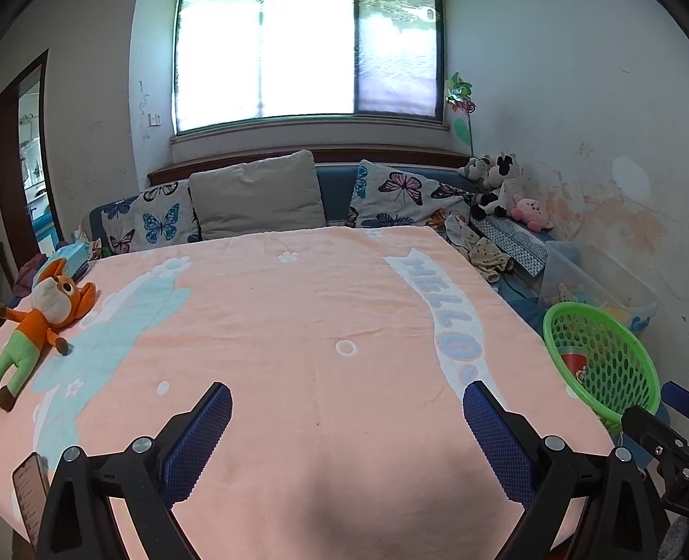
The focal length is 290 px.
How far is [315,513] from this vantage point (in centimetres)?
16.9

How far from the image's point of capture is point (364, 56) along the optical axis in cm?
165.7

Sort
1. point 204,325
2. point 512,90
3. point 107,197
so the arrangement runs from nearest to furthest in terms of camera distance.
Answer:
point 204,325
point 512,90
point 107,197

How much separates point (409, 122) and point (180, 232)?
1701 mm

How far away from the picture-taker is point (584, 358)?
1.126 ft

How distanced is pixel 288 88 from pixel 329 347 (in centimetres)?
206.5

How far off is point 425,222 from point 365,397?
3.699 feet

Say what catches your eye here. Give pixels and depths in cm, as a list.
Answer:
- bed (299, 322): 38.2 cm

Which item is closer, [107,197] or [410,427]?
[410,427]

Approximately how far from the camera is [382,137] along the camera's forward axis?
75.03 inches

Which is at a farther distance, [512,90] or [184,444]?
[512,90]

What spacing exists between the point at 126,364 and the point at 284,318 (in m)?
0.24

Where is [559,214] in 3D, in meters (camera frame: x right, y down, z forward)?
(0.975, -0.321, 1.021)

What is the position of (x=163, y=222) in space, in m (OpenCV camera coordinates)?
(-0.851, -0.286, 1.151)

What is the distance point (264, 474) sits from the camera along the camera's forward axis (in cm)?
19.8

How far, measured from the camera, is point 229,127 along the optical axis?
1.72 metres

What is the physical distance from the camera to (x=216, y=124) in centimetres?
174.3

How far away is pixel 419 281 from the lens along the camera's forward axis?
0.48 meters
